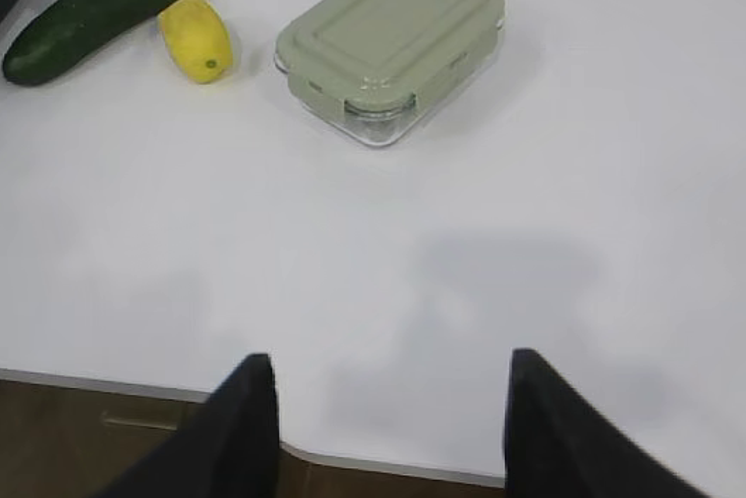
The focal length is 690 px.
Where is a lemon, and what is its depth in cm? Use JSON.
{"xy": [195, 33], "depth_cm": 46.4}
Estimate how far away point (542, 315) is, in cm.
37.9
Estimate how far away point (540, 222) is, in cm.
41.5
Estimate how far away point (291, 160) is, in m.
0.451
